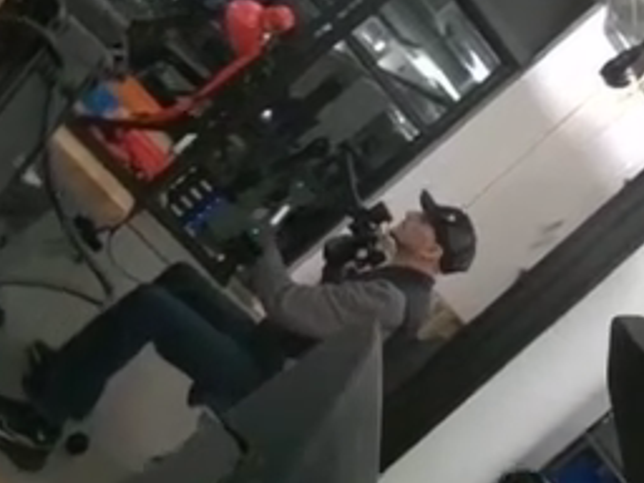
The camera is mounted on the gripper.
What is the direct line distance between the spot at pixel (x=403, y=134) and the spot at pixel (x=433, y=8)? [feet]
Around 2.5 feet.
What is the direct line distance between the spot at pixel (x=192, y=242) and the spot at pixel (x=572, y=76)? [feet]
Around 10.0 feet.
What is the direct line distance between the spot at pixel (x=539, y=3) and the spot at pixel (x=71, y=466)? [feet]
Around 11.7 feet.
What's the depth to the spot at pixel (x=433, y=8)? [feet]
15.4 feet from the camera.
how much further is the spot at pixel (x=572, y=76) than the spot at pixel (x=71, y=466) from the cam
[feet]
Something like 6.7 feet.
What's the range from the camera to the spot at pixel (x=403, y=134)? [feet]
15.6 feet from the camera.
